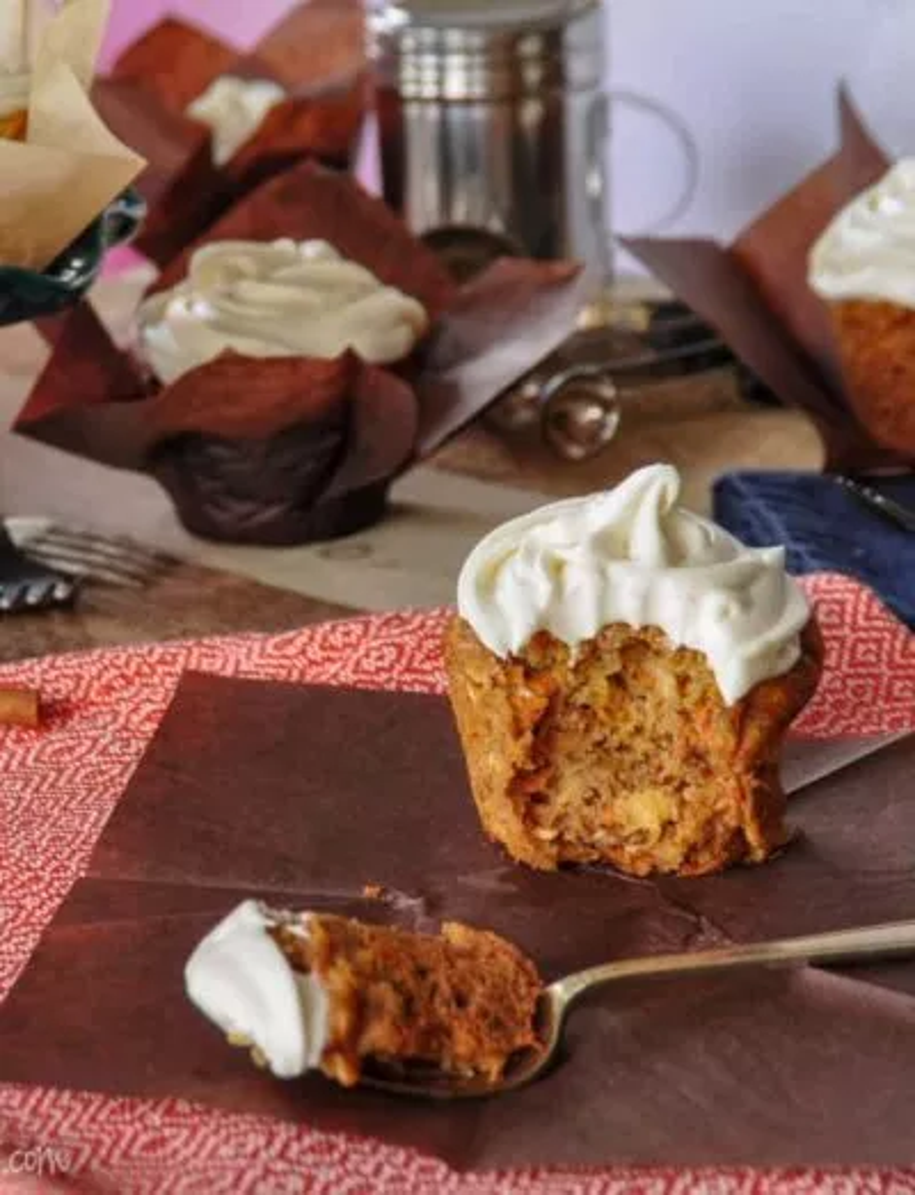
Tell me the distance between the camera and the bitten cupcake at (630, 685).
63.4 centimeters

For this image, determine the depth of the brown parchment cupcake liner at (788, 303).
87.9 centimeters

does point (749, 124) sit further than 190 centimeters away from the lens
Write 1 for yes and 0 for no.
0

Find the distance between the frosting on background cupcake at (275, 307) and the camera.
81.0 centimeters

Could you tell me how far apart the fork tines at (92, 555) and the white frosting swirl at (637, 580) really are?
22.1 centimeters

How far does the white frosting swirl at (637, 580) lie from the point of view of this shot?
62.7 centimeters

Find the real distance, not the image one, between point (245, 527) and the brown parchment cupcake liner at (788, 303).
15.1 centimeters

